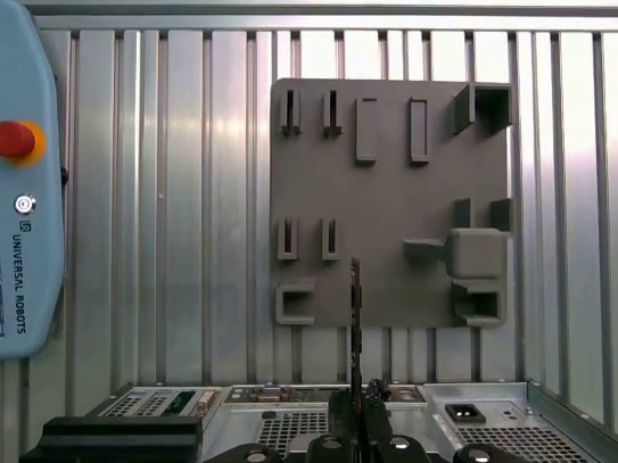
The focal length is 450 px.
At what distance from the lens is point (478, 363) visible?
396 mm

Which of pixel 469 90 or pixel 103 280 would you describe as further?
pixel 103 280

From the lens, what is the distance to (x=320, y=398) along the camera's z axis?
1.163ft

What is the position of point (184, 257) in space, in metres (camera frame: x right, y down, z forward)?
(-0.108, 0.023, 0.399)

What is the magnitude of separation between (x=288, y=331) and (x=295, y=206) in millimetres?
109

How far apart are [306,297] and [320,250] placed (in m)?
0.04

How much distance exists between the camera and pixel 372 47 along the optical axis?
0.40m

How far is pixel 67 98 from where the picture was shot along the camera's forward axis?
0.40 metres

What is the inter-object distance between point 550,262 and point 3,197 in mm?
464

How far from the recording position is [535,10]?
15.73 inches

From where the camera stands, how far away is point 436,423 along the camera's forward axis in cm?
30.3

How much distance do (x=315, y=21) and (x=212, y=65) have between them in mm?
101

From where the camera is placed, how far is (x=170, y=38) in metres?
0.40

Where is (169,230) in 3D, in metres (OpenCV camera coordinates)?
(-0.122, -0.001, 0.400)

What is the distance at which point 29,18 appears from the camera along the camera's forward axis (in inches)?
14.69

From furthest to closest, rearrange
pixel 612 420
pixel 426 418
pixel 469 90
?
pixel 612 420 → pixel 469 90 → pixel 426 418

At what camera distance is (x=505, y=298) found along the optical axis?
1.260ft

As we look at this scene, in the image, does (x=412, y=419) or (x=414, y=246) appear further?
(x=414, y=246)

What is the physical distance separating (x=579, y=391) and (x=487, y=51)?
316mm

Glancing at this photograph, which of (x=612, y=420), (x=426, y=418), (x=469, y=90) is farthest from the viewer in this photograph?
(x=612, y=420)

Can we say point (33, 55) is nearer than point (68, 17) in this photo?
Yes

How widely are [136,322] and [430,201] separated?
10.94 inches

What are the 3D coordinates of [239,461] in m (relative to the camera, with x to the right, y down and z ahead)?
(-0.016, 0.052, 0.104)
